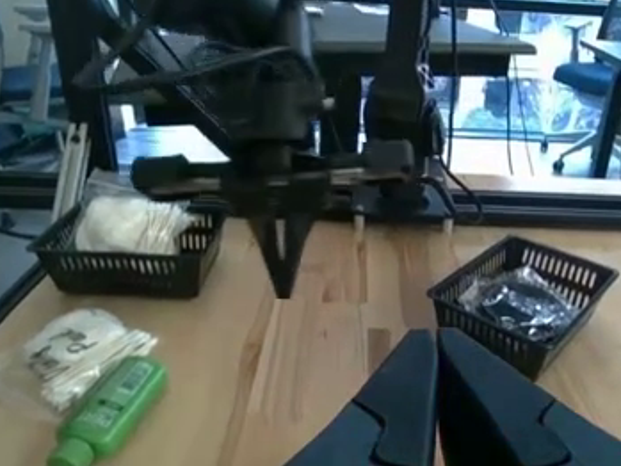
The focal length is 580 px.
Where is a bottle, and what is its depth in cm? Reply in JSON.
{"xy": [96, 429], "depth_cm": 36.2}
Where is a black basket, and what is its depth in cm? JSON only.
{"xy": [582, 278], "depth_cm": 54.1}
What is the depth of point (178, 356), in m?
0.47
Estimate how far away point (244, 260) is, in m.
0.61
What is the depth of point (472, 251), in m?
0.66
